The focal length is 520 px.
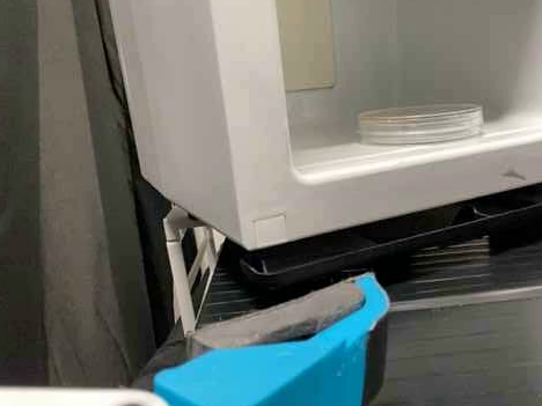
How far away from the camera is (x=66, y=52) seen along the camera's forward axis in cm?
71.0

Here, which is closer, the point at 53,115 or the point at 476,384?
the point at 476,384

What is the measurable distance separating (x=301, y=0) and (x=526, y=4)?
0.23m

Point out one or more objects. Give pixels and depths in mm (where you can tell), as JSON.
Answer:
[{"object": "incubator", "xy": [202, 102]}, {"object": "petri dish", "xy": [420, 123], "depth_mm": 376}]

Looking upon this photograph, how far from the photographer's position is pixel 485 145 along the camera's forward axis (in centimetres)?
35.4

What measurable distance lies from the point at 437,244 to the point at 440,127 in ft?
0.30

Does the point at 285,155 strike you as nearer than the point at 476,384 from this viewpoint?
No

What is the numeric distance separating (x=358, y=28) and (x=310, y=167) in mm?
336

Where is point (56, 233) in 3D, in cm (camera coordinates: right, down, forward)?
(-29.9, 4.3, 74.8)

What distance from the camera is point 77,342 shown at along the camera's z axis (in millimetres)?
783

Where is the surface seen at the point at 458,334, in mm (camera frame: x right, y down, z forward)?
(91, 64, 249)

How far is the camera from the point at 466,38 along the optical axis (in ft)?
1.74

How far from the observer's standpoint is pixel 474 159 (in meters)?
0.35

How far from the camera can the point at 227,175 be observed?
0.30m

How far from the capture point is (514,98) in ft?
1.57

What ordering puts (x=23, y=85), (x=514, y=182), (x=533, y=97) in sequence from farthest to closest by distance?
1. (x=23, y=85)
2. (x=533, y=97)
3. (x=514, y=182)

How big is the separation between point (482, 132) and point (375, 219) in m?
0.13

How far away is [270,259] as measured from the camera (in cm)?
32.1
